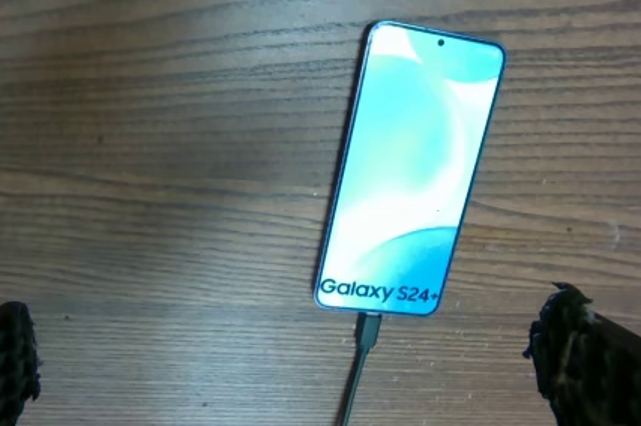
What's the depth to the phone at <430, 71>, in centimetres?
24.7
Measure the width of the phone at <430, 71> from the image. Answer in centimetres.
7.5
